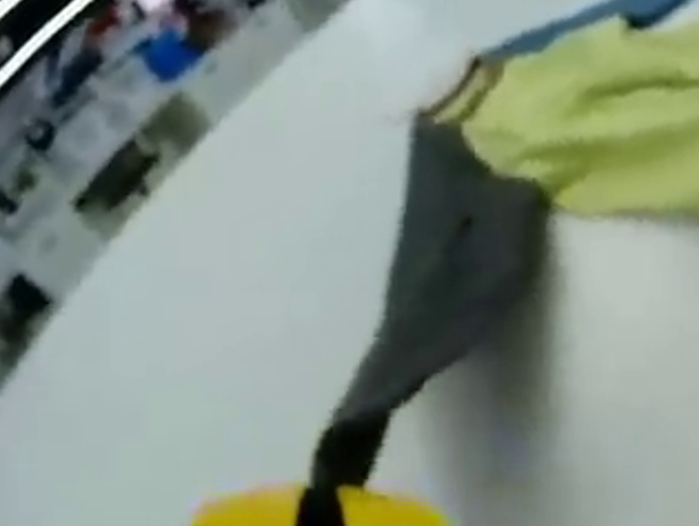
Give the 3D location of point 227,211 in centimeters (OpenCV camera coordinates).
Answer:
(-16.6, -7.1, 62.9)

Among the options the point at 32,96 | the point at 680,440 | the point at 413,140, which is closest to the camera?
the point at 680,440

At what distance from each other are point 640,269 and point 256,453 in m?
0.29

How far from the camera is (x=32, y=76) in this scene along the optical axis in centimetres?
440.3

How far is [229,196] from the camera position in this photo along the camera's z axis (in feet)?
2.17

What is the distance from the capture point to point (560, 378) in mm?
240

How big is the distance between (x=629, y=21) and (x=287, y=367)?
1.620 ft

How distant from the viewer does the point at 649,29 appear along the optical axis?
38.8 centimetres

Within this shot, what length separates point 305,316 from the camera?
0.40 meters

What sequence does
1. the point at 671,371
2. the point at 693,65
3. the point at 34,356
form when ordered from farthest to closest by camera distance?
the point at 34,356 → the point at 693,65 → the point at 671,371

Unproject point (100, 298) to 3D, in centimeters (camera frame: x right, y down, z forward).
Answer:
(-41.6, 5.6, 71.5)

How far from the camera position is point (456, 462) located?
242 mm

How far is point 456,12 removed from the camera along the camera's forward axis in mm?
689

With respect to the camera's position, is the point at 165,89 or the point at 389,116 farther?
the point at 165,89

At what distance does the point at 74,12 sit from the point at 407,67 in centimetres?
561.2

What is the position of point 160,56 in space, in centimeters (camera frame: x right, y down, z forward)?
(-96.3, -109.4, 216.4)

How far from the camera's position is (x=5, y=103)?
4.31m

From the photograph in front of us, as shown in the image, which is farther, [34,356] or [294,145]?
[34,356]

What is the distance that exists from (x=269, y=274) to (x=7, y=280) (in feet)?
6.64

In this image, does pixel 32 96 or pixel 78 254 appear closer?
pixel 78 254

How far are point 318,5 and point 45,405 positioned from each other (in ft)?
8.72

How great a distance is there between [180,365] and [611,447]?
396mm

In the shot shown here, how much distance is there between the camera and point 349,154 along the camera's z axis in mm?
545
